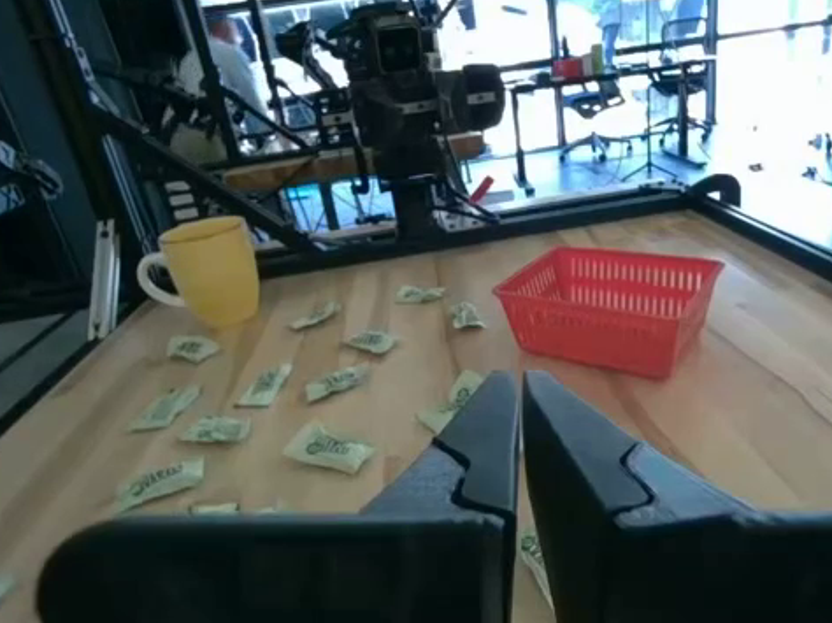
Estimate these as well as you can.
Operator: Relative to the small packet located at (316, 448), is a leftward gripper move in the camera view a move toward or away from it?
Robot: toward
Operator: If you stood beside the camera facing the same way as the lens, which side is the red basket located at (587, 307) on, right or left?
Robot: right
